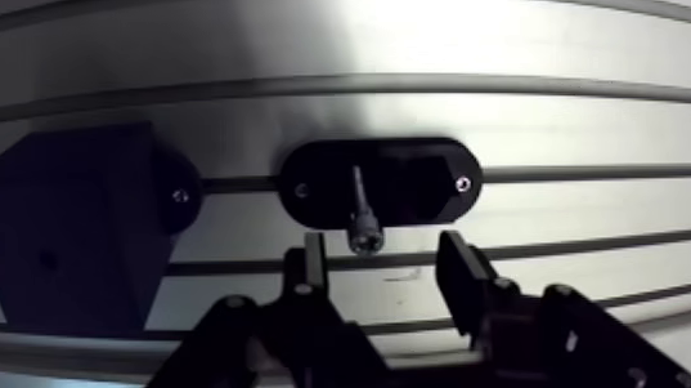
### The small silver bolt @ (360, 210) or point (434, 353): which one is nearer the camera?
the small silver bolt @ (360, 210)

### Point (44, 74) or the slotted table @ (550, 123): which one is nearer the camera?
point (44, 74)

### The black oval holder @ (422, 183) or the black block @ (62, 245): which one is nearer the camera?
the black block

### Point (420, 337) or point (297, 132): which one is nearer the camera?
point (297, 132)

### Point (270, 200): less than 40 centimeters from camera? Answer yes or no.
yes

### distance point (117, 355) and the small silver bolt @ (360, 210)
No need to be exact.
20 centimeters

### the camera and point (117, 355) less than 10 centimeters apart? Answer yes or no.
no

